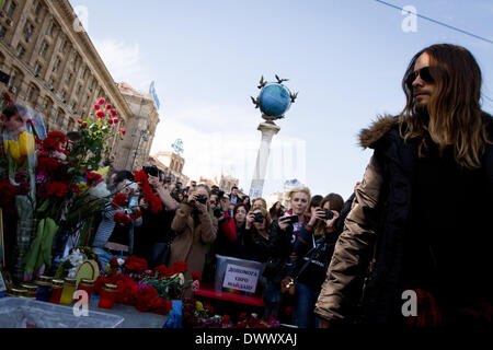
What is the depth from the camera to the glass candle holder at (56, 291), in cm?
145.1
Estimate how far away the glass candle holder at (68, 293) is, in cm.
146.9
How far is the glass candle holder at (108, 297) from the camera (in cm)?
152.9
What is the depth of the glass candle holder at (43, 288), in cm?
148.7
